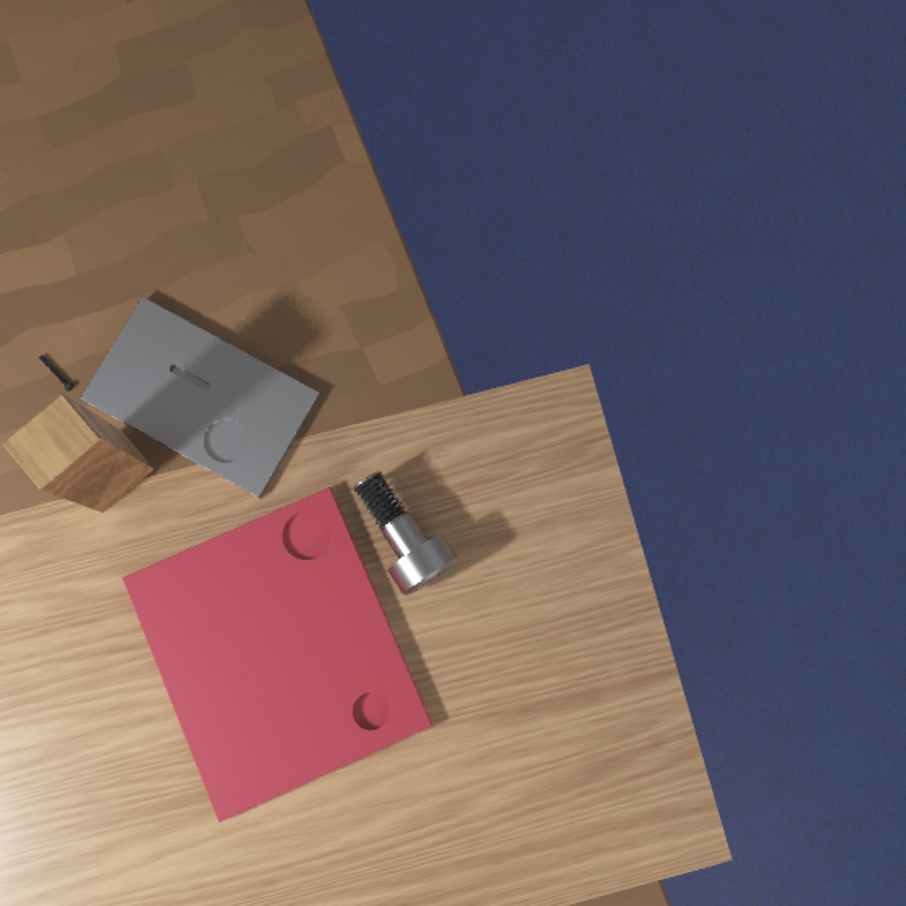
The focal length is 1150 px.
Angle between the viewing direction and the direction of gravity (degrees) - 9 degrees
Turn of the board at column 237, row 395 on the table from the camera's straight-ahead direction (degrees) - 61 degrees
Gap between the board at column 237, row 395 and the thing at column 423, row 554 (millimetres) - 49 mm
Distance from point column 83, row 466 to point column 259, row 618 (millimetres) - 137 mm
